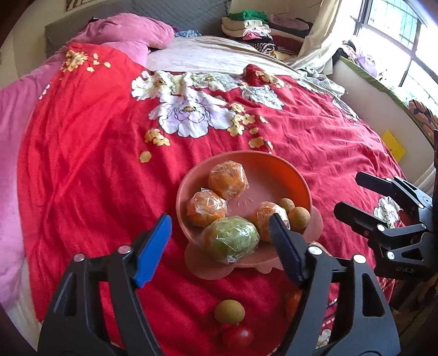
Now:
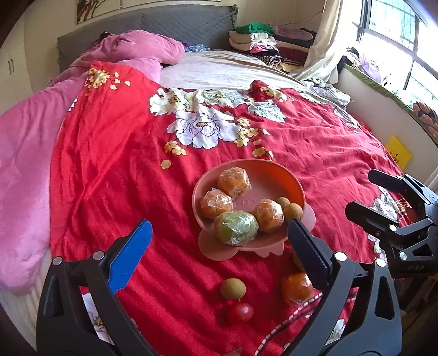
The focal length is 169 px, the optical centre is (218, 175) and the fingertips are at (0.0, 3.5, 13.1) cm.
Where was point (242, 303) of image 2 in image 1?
[241, 327]
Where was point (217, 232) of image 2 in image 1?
[209, 246]
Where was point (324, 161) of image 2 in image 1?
[328, 155]
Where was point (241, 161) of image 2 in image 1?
[236, 154]
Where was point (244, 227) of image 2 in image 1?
[244, 241]
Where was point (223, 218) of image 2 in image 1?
[216, 231]
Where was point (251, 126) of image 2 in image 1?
[247, 113]
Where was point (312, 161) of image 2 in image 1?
[316, 155]
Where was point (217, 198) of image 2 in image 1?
[208, 203]
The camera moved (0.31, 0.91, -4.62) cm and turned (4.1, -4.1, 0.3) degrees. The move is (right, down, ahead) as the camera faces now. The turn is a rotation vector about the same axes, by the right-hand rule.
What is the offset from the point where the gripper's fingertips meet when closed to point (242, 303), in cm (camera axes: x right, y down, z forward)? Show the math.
Same point in image 1: (241, 327)
Lens distortion: too large to triangulate
Depth by eye ~ 13.8 cm
Right of the camera ~ 2.5 cm
Down from the camera ~ 13.4 cm
From the fingertips = (right, down, depth) - fingertips = (2.5, 13.4, 13.8) - (0.0, 3.5, 13.1) = (2.5, 9.9, 0.7) cm
Is that point where the fingertips would close? no
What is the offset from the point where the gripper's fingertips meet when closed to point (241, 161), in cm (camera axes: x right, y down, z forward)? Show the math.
Same point in image 1: (236, 154)
Lens distortion: small
Without the rotation = (236, 154) rotated by (-4.1, 4.1, -0.3) degrees = (248, 166)
Disparity in x = 248 - 241 = 7 px, too small to triangulate
Depth by eye ~ 25.4 cm
Right of the camera = (x - centre x) * depth / focal length = (241 - 218) * 25.4 / 169 = 3.5 cm
Down from the camera = (y - centre y) * depth / focal length = (161 - 175) * 25.4 / 169 = -2.1 cm
From the fingertips = (right, down, depth) - fingertips = (3.5, -2.1, 25.4) - (0.0, 3.5, 13.1) = (3.5, -5.6, 12.3) cm
Is that point where the fingertips would close? no
